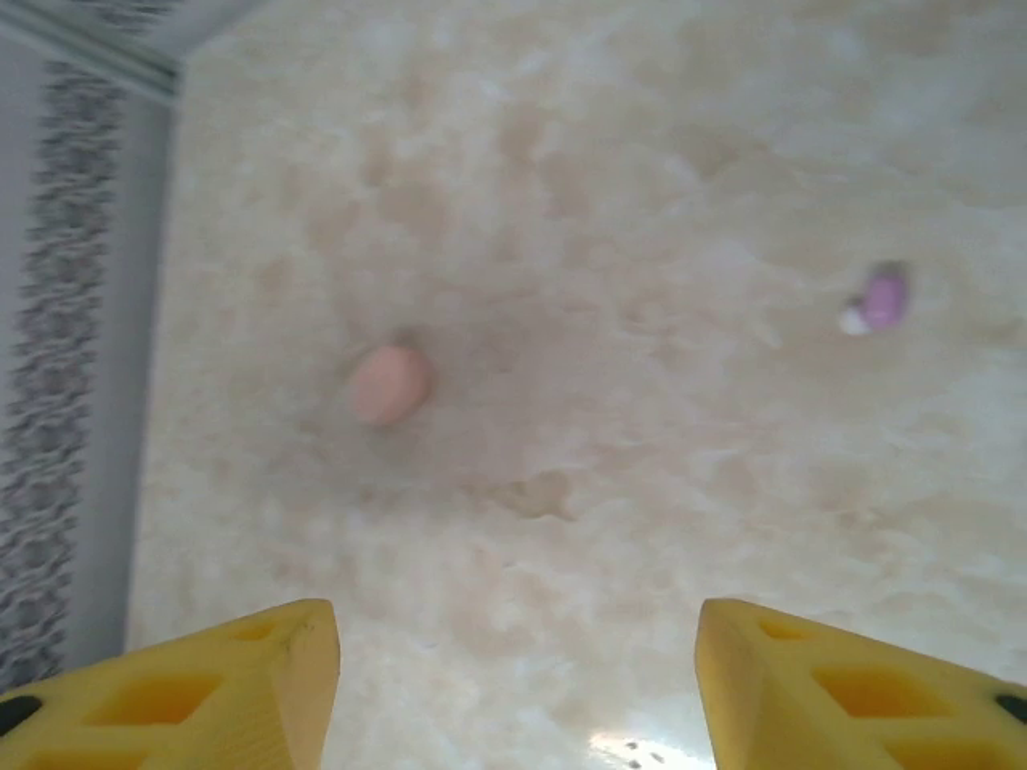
Operator: Of the marbled tabletop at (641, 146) and the purple earbud at (881, 297), which one is farther from the camera?
Options: the purple earbud | the marbled tabletop
Robot: the marbled tabletop
Operator: How wide is the purple earbud at (881, 297), so I know how far to open the claw?
Robot: 2cm
Operator: Does the pale pink earbud at (392, 382) stretch wider than 7.5cm?
Options: No | Yes
Robot: No
Operator: Please compute the straight-line distance between the pale pink earbud at (392, 382) and the purple earbud at (881, 297).
Options: 114cm | 55cm | 233cm | 27cm
Robot: 27cm
Operator: Actual length of the purple earbud at (881, 297), please.
Options: 3cm | 5cm
Robot: 3cm
